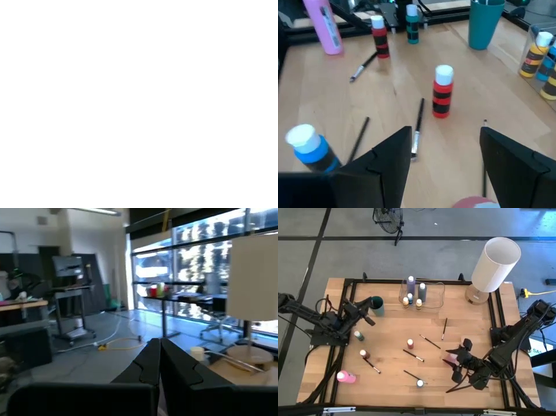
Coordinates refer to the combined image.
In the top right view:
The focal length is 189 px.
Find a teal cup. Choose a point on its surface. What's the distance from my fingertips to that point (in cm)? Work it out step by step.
Where the fingertips would meet: pixel (449, 134), depth: about 10.9 cm
Teal cup: pixel (484, 24), depth: about 47.1 cm
Forward = object depth - fingertip depth = 47.1 - 10.9 = 36.2 cm
Right of the fingertips: about 12.6 cm
Down from the fingertips: about -21.4 cm
Total distance = sqrt(forward^2 + right^2 + down^2) = sqrt(36.2^2 + 12.6^2 + (-21.4)^2) = 43.9 cm
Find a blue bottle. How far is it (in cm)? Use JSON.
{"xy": [308, 147], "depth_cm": 20.6}
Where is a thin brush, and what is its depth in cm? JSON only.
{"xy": [417, 127], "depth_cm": 33.0}
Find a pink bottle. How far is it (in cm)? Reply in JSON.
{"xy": [324, 26], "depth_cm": 44.1}
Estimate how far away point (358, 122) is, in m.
0.342
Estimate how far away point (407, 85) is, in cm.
41.7
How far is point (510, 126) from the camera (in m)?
0.343
